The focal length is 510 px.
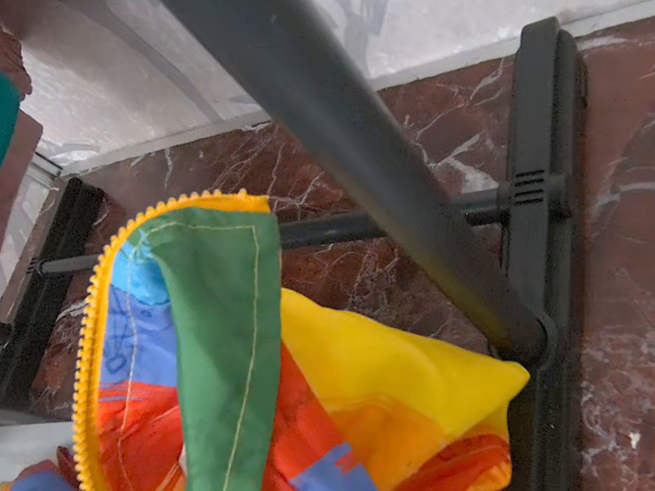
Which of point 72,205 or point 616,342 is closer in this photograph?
point 616,342

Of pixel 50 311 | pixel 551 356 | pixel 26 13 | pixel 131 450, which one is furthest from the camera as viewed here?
pixel 50 311

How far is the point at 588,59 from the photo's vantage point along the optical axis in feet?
1.077

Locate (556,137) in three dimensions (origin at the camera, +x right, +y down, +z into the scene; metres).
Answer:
(0.127, -0.055, 0.282)

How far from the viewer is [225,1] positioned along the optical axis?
90mm

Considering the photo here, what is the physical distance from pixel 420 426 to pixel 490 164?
21.6 centimetres

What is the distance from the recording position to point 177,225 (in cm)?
14.5

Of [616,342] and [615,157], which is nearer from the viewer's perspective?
[616,342]

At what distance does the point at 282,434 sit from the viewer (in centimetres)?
13.0

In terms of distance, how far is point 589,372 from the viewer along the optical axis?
25.2cm

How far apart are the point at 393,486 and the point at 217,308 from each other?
8.3 centimetres

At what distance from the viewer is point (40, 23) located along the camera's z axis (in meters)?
0.534

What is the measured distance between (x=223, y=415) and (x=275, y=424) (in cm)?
1.4

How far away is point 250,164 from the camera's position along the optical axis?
1.633 feet

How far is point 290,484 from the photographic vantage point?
129 mm

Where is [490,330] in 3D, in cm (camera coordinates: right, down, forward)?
(6.7, 3.3, 20.6)

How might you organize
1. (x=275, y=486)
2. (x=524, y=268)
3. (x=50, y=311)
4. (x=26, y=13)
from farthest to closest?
(x=50, y=311)
(x=26, y=13)
(x=524, y=268)
(x=275, y=486)

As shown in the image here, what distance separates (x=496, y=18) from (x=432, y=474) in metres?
0.324

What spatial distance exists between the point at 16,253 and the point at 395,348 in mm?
795

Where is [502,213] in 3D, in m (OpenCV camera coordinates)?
(0.097, -0.016, 0.281)

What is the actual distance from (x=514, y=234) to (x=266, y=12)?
0.674 ft

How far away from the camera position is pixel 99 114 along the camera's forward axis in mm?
658

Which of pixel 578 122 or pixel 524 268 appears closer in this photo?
pixel 524 268
